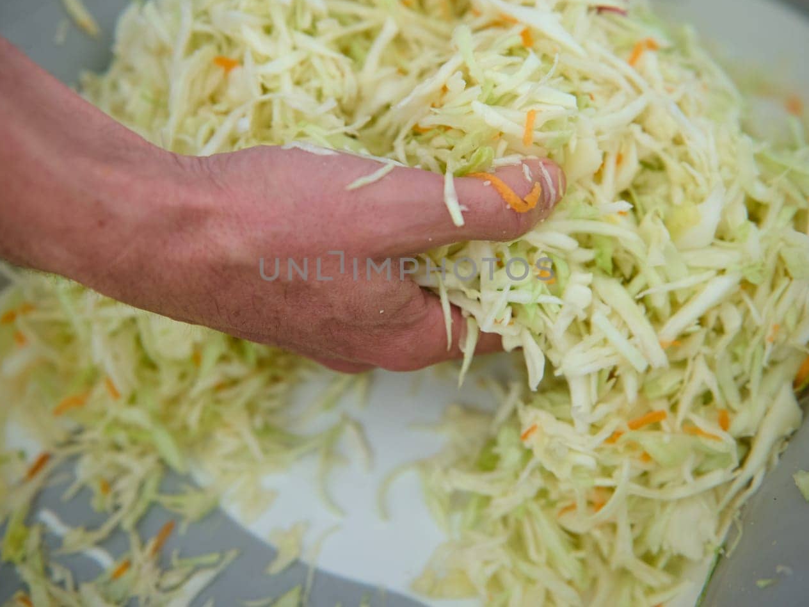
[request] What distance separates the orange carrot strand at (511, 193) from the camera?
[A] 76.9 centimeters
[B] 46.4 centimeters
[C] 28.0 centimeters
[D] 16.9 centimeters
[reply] C
